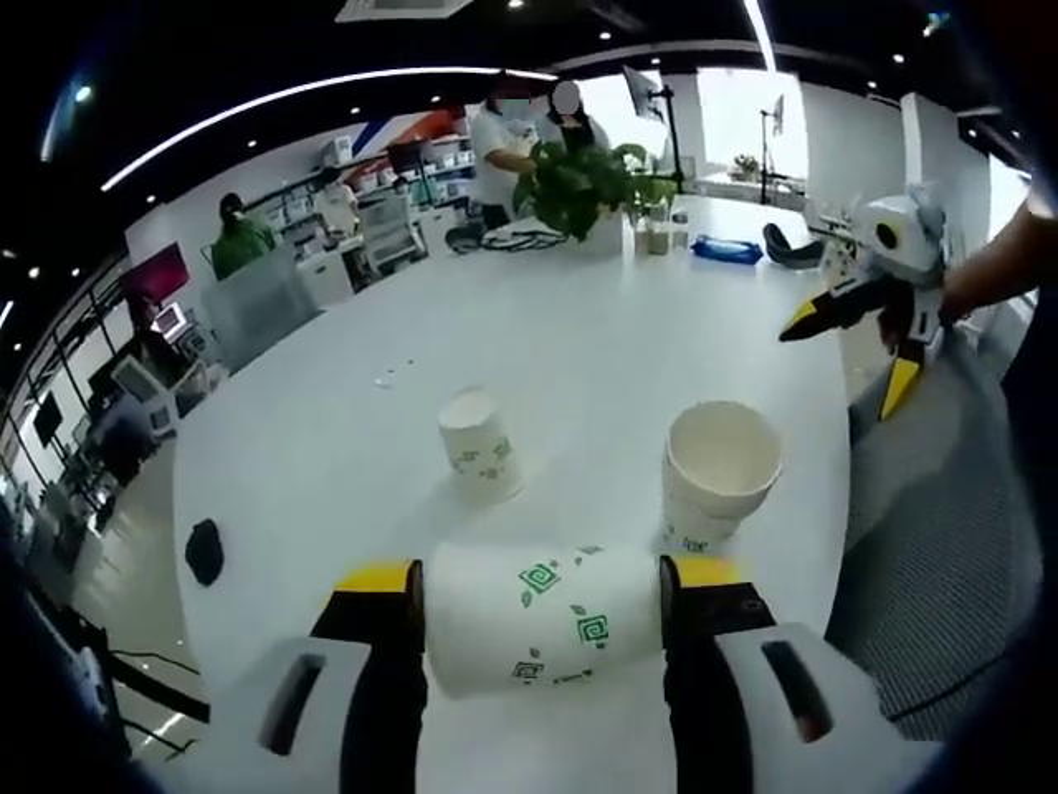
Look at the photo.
Between the lone upside-down cup at pixel (480, 442) and the green-patterned paper cup at pixel (543, 621), the one that lies farther from the camera is the lone upside-down cup.
A gripper closing on the lone upside-down cup at pixel (480, 442) needs an opening of about 54mm.
Tip to tip, the lone upside-down cup at pixel (480, 442) measures about 102mm.
